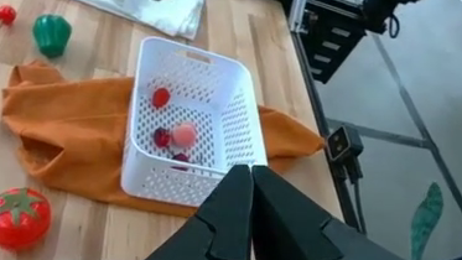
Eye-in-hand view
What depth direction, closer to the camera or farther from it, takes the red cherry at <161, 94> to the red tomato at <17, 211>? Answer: closer
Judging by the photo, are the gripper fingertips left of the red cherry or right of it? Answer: right
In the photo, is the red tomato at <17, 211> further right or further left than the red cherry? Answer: left
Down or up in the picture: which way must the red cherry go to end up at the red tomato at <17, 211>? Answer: down
